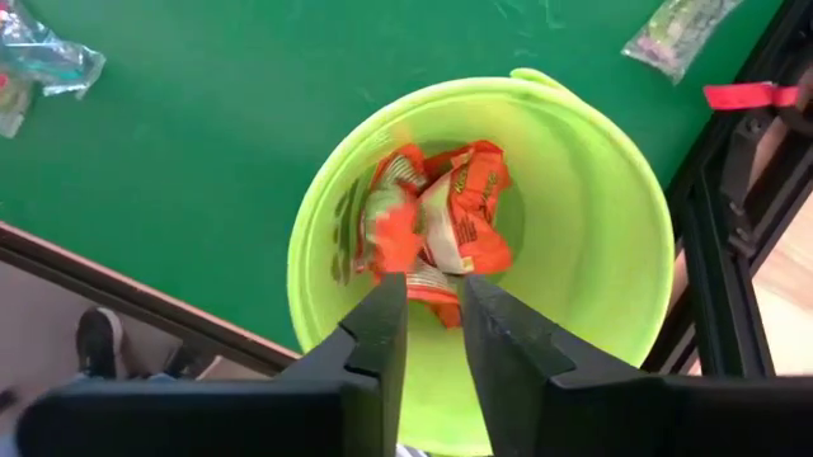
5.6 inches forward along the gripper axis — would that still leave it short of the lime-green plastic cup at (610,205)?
no
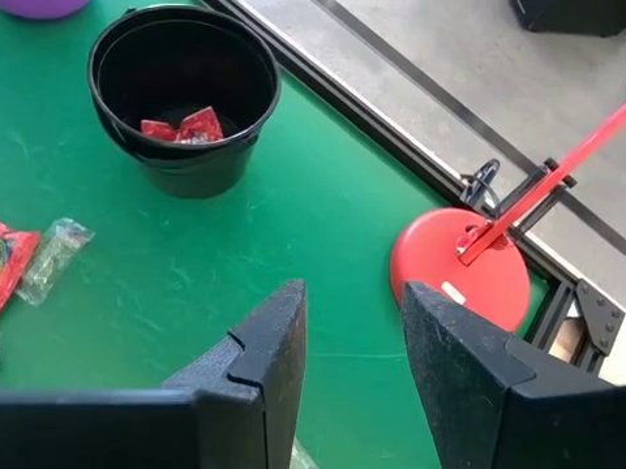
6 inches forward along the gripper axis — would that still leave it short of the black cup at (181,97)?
yes
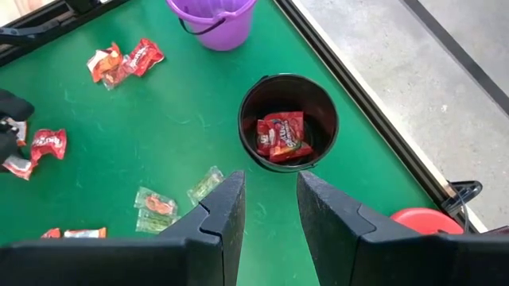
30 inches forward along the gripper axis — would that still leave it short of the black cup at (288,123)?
no
